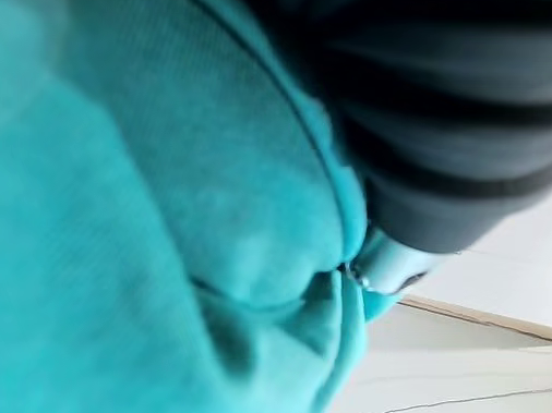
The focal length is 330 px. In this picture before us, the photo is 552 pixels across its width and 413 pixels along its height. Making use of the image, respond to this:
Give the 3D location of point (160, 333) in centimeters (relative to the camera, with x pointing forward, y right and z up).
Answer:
(6.6, -2.4, -2.6)

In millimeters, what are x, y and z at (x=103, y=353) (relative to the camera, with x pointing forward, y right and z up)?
(63, -34, -29)

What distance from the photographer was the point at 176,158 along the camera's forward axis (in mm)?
70

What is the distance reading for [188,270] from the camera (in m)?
0.07

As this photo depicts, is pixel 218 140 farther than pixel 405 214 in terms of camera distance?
No

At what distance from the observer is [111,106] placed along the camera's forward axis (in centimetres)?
6.3

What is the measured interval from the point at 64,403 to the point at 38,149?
0.05 meters

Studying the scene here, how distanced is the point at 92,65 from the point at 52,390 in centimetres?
6.2

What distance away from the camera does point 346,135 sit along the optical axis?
0.294 feet

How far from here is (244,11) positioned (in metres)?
0.07

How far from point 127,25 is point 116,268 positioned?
0.156 ft

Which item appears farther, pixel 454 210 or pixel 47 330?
pixel 454 210

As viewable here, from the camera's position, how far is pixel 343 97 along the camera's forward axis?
3.27 inches

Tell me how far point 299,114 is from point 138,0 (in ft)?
0.13

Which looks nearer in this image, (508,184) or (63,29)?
(63,29)

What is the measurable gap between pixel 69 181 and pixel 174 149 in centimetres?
2.1

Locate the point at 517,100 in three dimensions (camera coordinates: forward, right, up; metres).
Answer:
(0.073, 0.051, 0.022)

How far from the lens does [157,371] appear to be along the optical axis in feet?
0.22

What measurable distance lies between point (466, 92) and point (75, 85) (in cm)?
7.9

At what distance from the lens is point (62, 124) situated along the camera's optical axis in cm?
5.9

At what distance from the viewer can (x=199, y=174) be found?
7.2 cm
